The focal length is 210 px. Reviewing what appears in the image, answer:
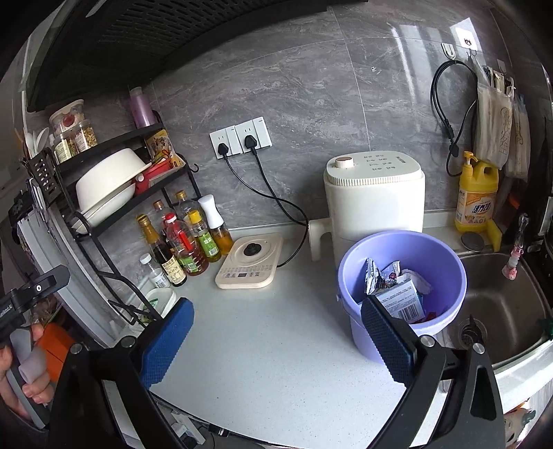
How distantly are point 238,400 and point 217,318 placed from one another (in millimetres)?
225

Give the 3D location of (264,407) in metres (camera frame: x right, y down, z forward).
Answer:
(-0.021, 0.296, 0.281)

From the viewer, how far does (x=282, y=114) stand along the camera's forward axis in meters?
0.492

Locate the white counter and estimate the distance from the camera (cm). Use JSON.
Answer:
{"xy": [276, 345], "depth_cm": 39.0}

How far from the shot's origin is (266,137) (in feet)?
1.735

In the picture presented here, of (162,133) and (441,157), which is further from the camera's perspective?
(162,133)

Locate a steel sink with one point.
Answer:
[501,304]

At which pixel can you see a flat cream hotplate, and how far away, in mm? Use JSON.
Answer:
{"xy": [248, 266], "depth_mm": 592}

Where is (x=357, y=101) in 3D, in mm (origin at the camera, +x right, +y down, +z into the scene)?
(201, -337, 423)

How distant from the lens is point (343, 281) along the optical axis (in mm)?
275

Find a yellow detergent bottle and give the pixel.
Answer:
(477,193)

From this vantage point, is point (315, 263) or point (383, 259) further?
point (315, 263)

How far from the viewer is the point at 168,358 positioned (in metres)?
0.072

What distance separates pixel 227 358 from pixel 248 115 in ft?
1.970

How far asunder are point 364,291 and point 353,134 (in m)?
0.388

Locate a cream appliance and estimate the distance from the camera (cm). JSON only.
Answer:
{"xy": [375, 200], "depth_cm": 32.4}

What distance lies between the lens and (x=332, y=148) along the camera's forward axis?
20.27 inches

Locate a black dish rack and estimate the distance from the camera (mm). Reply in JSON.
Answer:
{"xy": [138, 200], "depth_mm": 439}

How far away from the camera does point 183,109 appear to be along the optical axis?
0.528 metres

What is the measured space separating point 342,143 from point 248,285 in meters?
0.444

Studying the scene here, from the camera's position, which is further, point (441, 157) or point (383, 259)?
point (441, 157)

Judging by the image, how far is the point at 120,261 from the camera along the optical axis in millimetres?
533

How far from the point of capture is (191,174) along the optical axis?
2.088ft
